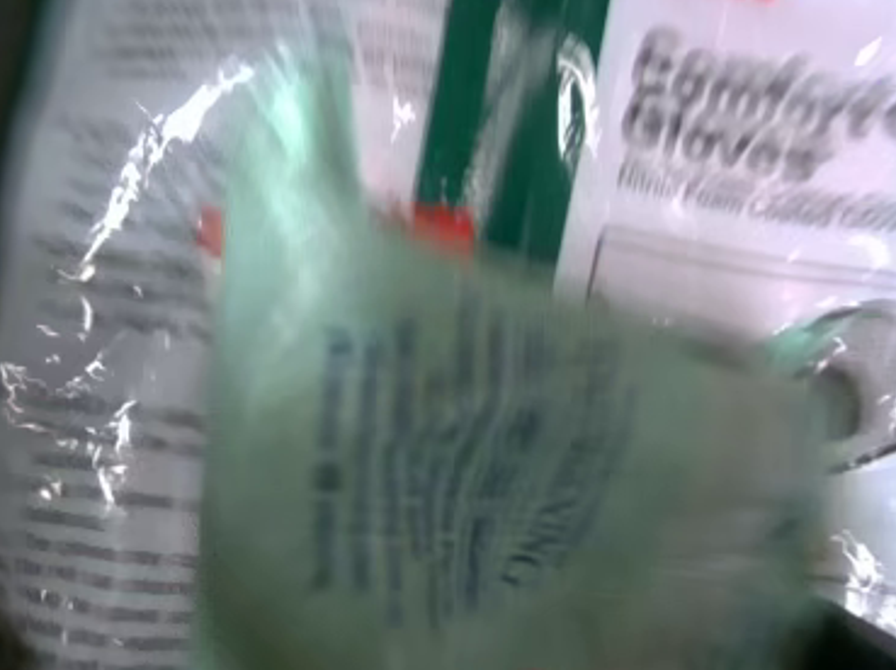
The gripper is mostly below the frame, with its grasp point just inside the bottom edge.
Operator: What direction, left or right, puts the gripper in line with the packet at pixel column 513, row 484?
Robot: right
